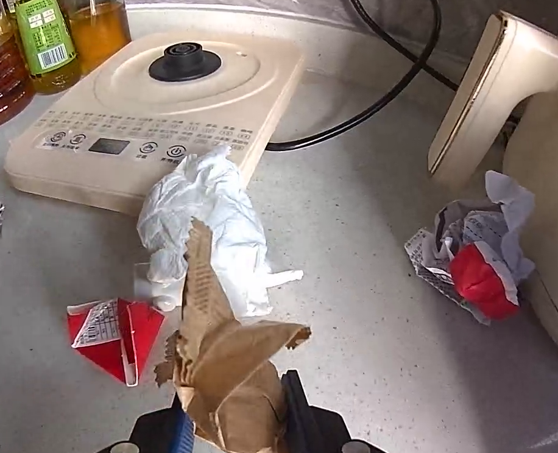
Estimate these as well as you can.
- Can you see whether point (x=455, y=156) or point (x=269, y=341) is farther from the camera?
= point (x=455, y=156)
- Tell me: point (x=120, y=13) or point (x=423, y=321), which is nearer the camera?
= point (x=423, y=321)
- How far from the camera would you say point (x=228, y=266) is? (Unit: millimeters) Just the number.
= 146
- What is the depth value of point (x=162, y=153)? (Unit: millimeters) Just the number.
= 199
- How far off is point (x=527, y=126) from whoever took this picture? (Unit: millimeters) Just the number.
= 204
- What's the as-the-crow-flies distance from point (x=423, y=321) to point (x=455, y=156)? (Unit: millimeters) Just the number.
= 93
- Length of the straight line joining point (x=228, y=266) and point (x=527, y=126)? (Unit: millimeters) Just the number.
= 214
